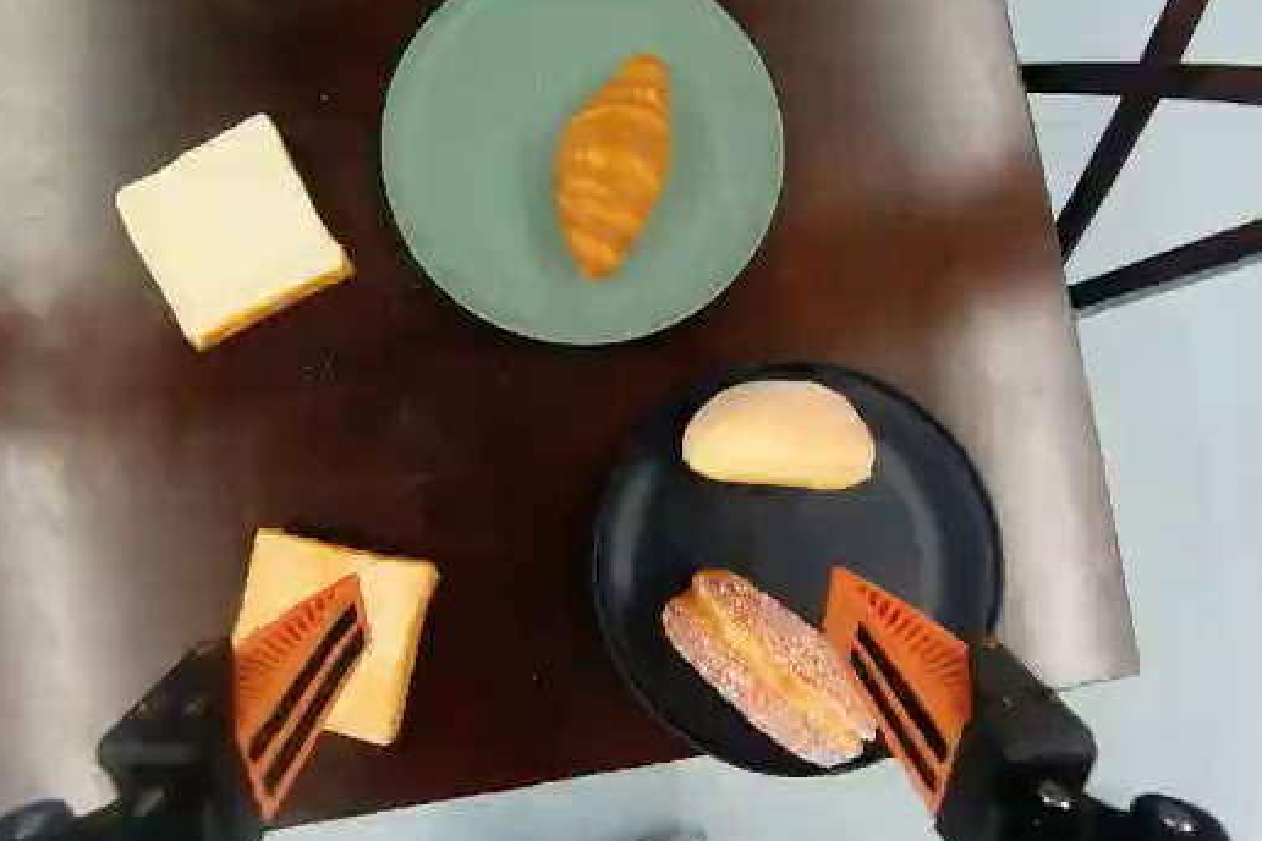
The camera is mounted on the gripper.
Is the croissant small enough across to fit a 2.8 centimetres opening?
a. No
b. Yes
a.

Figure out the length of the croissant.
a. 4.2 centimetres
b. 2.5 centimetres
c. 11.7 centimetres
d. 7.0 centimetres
c.

